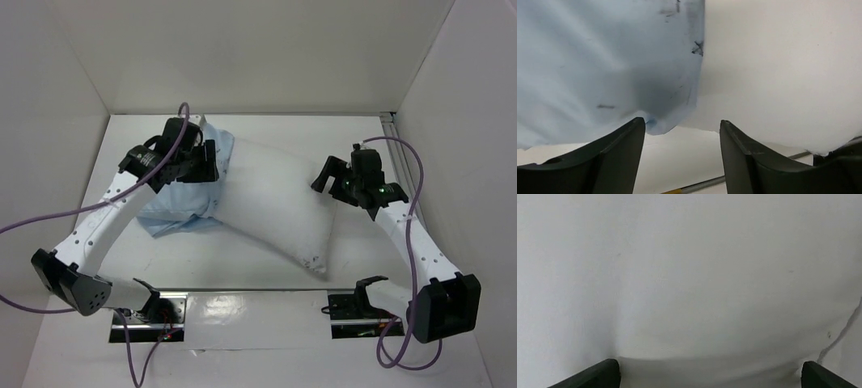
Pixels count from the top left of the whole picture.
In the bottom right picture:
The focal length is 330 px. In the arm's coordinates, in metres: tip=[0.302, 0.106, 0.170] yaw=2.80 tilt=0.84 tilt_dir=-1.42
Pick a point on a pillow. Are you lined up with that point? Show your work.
Pillow: at (714, 253)
Where the gripper would land if lowered straight down: (710, 367)
Gap right in the image ≈ 0.000 m
Gap up in the image ≈ 0.052 m
Image right, in the arm's axes = (cos(yaw), sin(yaw)) = (cos(2.80), sin(2.80)) = (-0.942, 0.335)
Image up, in the arm's axes = (-sin(yaw), cos(yaw)) = (-0.335, -0.942)
Move = gap right × image right + gap up × image up = 0.000 × (-0.942, 0.335) + 0.052 × (-0.335, -0.942) = (-0.017, -0.049) m
Goal = tip + move = (0.302, 0.106) + (-0.017, -0.049) = (0.285, 0.057) m
Distance to move = √((-0.017)² + (-0.049)²) = 0.052 m
Lined up (within 0.02 m)? 0.052 ≥ 0.02, so no
